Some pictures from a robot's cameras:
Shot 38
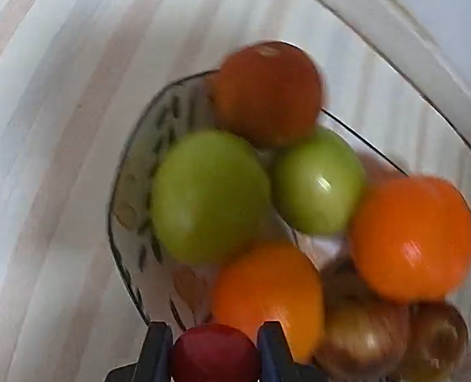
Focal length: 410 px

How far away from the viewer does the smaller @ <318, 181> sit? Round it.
20 cm
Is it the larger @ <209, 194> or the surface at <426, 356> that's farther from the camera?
The surface at <426, 356>
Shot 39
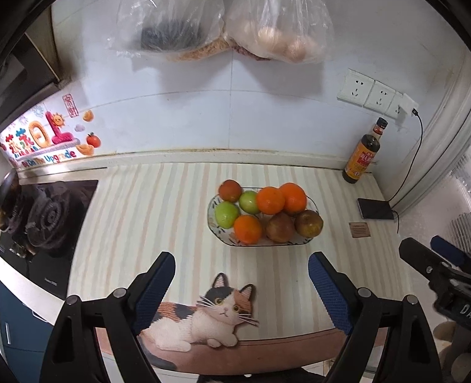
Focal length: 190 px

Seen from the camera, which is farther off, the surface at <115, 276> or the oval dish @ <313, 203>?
The oval dish @ <313, 203>
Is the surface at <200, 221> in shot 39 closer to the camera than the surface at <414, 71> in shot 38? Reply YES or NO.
NO
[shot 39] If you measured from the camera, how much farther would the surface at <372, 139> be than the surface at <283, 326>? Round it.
11 cm
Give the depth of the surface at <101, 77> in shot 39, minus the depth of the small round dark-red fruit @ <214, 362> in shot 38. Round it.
21 cm
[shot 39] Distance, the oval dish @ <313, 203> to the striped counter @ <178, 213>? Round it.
35 cm
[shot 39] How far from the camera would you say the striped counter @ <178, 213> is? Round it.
47 cm
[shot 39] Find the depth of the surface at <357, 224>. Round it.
47 cm
